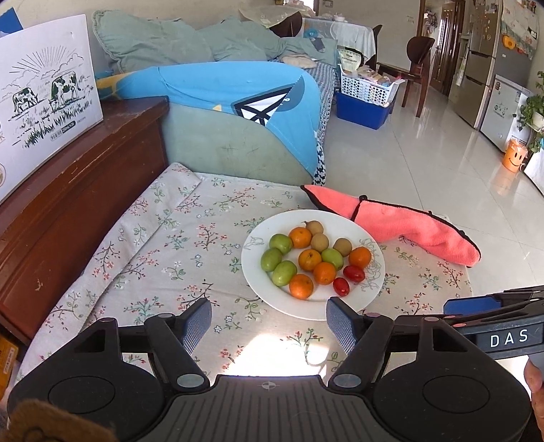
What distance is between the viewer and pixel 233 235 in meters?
0.424

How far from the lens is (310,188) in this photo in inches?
18.42

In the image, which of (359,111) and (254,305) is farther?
(359,111)

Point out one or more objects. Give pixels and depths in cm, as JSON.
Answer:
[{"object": "pink cloth", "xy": [405, 223], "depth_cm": 39.7}, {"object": "blue cover", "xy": [233, 109], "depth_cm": 46.2}, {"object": "white plate", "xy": [374, 277], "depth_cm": 34.5}, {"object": "dark wooden cabinet", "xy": [54, 212], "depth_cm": 25.5}]

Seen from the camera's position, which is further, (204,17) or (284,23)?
(284,23)

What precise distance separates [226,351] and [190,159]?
0.413 meters

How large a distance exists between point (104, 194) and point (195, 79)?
26.4cm

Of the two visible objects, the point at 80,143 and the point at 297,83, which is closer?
the point at 80,143

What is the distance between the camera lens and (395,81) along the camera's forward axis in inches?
56.55

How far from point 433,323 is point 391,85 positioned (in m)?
1.766

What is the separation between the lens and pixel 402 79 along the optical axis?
150.8 cm

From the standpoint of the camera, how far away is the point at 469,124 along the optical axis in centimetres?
234.7

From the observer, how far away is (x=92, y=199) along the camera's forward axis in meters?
0.329

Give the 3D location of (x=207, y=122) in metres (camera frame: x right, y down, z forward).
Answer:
(-0.126, -0.194, 0.491)

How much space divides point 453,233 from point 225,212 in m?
0.401

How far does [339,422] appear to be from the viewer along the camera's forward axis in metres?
0.043

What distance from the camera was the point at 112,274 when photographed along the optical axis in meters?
0.330

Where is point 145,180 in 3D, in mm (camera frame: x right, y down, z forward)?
(-242, -81, 470)
